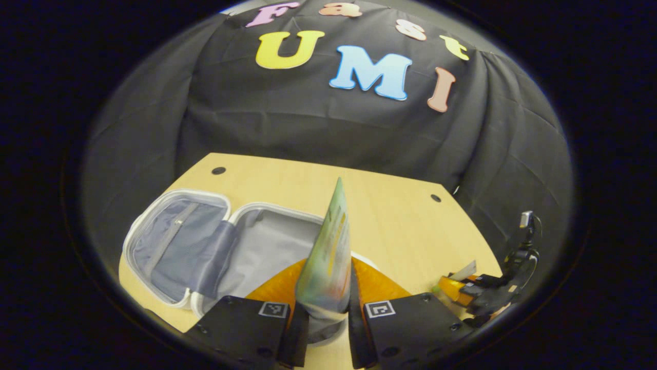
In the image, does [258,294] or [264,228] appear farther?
[264,228]

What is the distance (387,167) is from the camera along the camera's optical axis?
99.2cm

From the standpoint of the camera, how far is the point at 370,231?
44.8cm

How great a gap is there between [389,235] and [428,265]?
16.1 cm

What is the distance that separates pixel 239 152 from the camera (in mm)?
912

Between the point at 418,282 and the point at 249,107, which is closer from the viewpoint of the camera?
the point at 418,282

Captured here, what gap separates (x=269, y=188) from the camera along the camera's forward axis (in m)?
0.54

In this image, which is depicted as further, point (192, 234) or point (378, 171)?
point (378, 171)

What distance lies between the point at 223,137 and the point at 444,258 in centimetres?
129.2

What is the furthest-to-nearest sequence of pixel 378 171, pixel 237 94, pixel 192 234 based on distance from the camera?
pixel 378 171 > pixel 237 94 > pixel 192 234

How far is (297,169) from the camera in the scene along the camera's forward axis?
69.0cm

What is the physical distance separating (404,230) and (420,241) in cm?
7.0

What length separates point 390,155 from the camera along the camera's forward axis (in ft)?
3.08

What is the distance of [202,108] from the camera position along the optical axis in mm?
702

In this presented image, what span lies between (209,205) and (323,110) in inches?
28.92

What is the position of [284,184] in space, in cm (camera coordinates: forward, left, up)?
(57.5, 15.8, 1.4)

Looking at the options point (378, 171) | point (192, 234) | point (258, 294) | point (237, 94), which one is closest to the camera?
point (258, 294)

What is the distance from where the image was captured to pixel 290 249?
1.116ft

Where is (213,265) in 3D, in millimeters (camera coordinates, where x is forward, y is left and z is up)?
(209, 206, -157)

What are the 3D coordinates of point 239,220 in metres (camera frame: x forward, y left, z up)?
(0.322, 0.199, -0.082)

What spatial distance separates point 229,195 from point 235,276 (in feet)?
1.03

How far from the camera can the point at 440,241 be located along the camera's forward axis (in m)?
0.44

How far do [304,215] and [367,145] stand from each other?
708 mm
